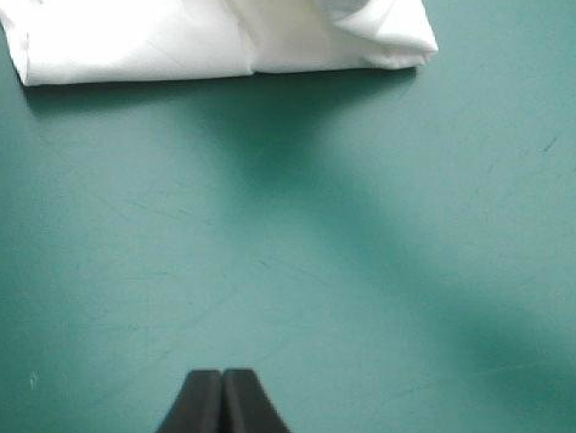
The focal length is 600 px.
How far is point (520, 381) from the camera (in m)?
0.38
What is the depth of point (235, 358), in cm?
35.1
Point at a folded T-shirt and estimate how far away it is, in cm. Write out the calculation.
Pixel: (214, 33)
Edges: (6, 39), (435, 39)
Size in the image = 435 - 6 = 429 px
True size: about 29.1 cm
Distance = focal length * true size / size in the image = 600 * 29.1 / 429 = 40.7 cm
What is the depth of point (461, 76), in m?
0.44
